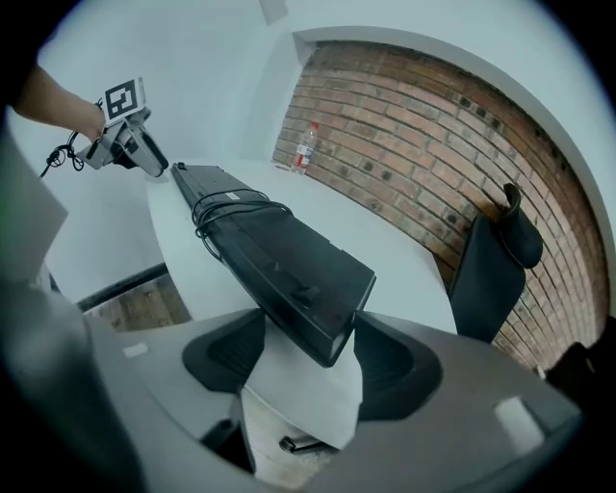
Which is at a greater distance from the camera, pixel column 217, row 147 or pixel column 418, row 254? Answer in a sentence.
It's pixel column 217, row 147.
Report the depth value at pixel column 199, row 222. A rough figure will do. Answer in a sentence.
The camera is 12 cm from pixel column 199, row 222.
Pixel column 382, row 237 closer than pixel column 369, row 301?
nope
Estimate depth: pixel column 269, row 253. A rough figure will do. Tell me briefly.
Around 11 cm.
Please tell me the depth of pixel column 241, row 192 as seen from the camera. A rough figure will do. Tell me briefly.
Somewhere near 17 cm.
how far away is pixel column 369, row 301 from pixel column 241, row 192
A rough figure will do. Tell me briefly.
~21 cm
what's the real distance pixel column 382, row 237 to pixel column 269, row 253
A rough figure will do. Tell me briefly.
Roughly 34 cm in a straight line.
